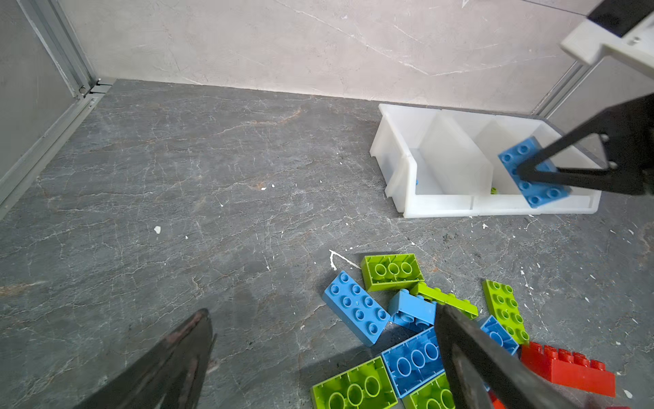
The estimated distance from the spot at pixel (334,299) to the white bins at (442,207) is 193 millimetres.
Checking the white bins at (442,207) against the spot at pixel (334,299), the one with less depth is the spot at pixel (334,299).
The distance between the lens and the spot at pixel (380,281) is 260 millimetres.
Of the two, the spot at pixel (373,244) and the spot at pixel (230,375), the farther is the spot at pixel (373,244).
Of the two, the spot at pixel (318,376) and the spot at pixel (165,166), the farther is the spot at pixel (165,166).
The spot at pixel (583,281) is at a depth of 326 millimetres.
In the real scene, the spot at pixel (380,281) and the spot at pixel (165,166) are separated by 322 millimetres, point to point.
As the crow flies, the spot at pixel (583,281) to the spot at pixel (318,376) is 394 millimetres.
